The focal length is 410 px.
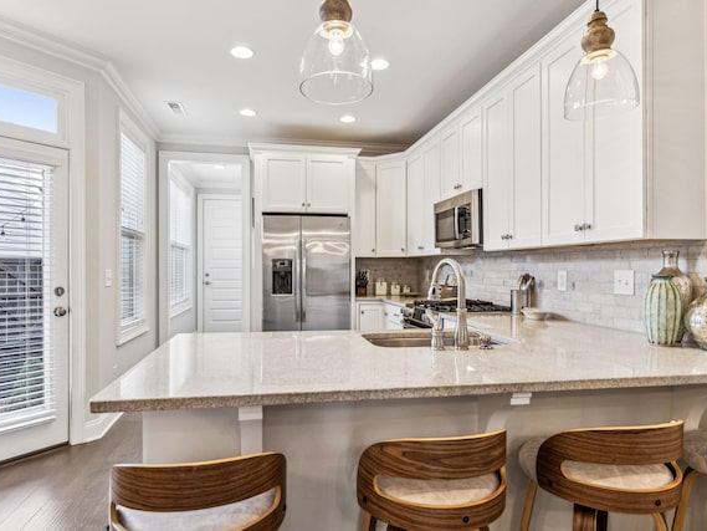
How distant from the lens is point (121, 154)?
3.33 m

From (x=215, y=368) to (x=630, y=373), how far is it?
1.31 metres

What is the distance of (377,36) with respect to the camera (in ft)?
8.50

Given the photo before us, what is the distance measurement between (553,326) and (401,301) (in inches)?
68.7

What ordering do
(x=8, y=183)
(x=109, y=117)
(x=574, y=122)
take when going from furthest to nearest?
(x=109, y=117)
(x=8, y=183)
(x=574, y=122)

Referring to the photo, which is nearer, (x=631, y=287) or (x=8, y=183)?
(x=631, y=287)

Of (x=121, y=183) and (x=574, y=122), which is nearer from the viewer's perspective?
(x=574, y=122)

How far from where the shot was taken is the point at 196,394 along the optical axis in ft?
3.52

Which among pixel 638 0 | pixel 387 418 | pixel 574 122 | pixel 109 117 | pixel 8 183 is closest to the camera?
pixel 387 418

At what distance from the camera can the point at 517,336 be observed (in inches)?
79.2

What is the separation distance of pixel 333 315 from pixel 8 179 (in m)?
2.78

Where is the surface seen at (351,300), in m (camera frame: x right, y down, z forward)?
(-0.03, 0.36, 4.22)

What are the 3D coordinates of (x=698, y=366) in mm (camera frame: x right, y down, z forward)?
(1131, 330, 1376)

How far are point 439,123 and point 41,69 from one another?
3.09 meters

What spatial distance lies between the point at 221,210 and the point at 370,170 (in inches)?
128

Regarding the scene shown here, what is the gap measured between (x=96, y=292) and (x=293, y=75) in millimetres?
2179

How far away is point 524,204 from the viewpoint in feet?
8.11

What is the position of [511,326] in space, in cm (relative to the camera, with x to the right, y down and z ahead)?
(90, 35, 236)

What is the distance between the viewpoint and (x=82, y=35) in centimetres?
256

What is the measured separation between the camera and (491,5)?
2.30 m

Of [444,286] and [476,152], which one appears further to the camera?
[444,286]

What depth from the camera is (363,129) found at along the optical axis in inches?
170

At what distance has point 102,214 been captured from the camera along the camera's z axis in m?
3.00
